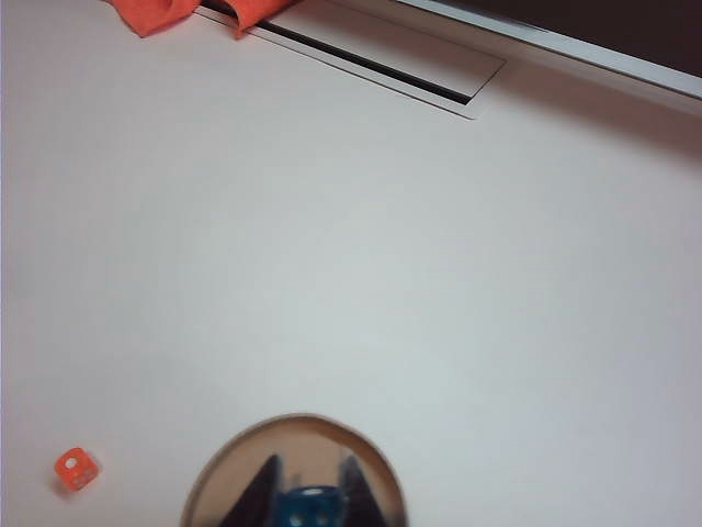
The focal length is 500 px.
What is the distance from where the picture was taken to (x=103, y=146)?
13.65 inches

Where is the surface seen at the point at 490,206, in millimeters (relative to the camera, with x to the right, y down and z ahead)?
(88, -36, 329)

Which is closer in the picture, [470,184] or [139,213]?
[139,213]

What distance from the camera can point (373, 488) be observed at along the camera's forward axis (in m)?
0.123

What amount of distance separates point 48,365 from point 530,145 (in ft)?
1.107

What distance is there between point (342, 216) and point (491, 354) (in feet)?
0.406

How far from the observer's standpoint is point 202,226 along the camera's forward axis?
0.992ft

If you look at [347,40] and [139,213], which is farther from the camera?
[347,40]

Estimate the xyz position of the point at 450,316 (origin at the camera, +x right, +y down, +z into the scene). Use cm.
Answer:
(5.0, 3.0, 26.9)

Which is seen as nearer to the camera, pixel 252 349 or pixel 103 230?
pixel 252 349

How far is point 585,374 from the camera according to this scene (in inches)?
9.89

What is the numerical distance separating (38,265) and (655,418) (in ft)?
1.075

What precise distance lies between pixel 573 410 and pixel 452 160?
190 millimetres

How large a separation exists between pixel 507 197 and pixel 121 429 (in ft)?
0.861

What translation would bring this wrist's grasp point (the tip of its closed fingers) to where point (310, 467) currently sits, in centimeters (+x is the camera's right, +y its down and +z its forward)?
(-0.3, 1.5, 3.1)

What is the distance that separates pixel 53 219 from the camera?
29.9 cm

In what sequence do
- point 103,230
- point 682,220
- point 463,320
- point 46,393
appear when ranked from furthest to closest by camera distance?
point 682,220 → point 103,230 → point 463,320 → point 46,393

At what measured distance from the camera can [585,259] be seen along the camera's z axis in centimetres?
30.2

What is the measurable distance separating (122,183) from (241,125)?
9.6 cm

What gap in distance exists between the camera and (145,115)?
0.373m

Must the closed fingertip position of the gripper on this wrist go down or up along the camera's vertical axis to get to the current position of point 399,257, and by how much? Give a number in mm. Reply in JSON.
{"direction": "up", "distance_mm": 40}

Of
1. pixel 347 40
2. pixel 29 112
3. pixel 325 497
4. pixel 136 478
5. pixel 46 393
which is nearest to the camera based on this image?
pixel 325 497

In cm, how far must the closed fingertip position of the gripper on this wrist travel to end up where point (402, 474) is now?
13.4

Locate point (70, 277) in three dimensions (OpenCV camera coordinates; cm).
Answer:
(-15.6, 0.8, 27.2)

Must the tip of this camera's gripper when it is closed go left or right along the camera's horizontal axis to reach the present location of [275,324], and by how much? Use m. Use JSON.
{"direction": "left", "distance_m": 0.034}

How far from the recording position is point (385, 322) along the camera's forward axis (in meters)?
0.265

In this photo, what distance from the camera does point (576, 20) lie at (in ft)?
1.433
